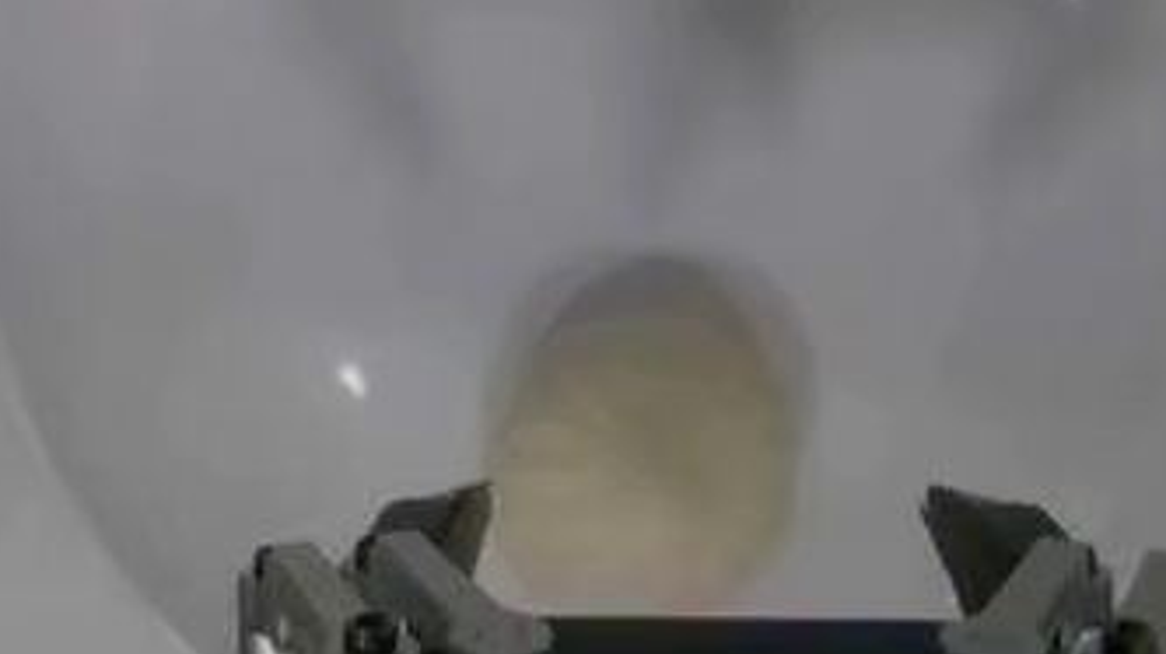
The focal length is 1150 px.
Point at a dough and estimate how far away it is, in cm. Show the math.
Location: (649, 438)
Endpoints: (495, 437), (796, 437)
Apparent size = 796 - 495 = 301 px
True size ~ 8.3 cm
Distance from the camera = focal length * true size / apparent size = 1150 * 8.3 / 301 = 31.7 cm
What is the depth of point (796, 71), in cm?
31.0
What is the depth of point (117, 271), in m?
0.294
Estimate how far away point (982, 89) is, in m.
0.313
